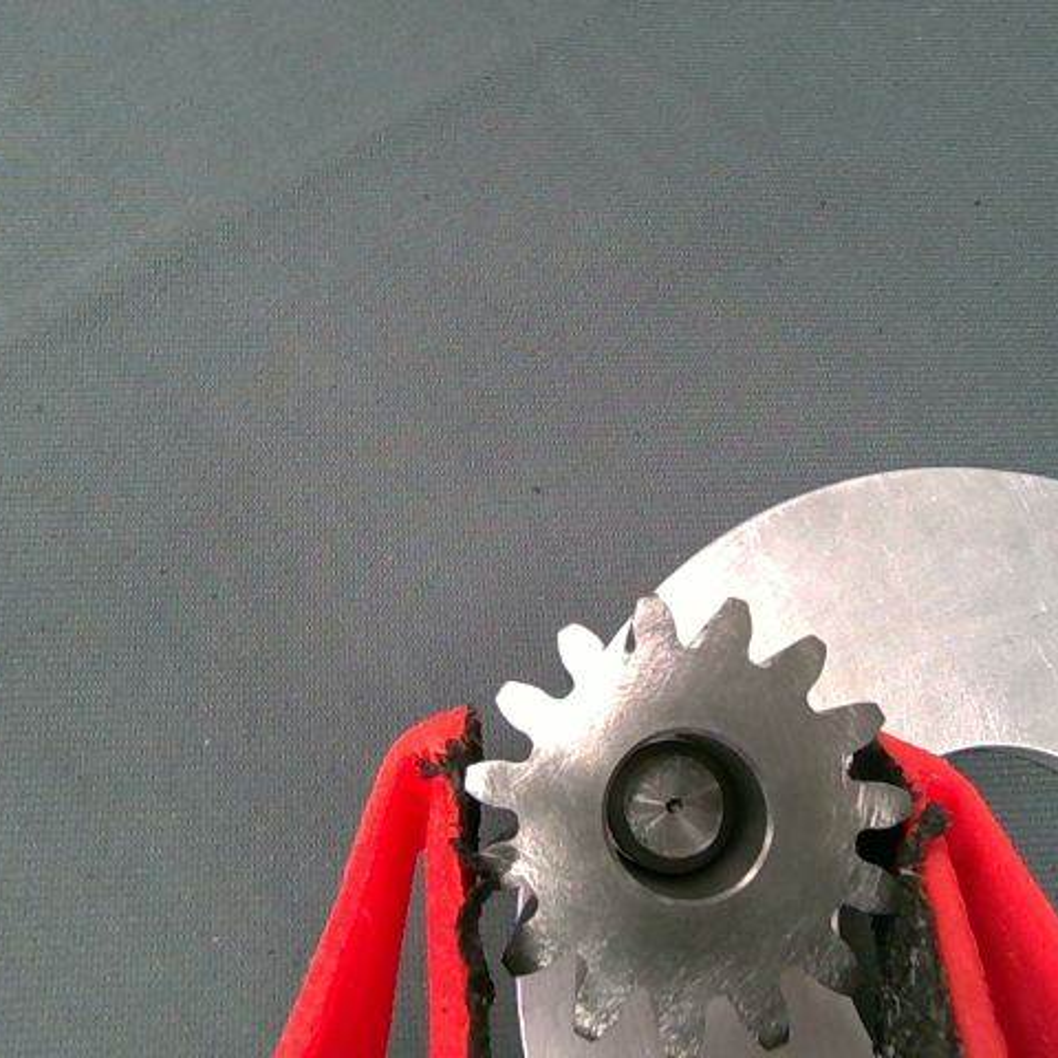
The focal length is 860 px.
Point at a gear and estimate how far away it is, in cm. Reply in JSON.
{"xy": [688, 803], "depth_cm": 8.0}
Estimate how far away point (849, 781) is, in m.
0.076
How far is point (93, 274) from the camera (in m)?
0.141
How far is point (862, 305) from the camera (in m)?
0.145
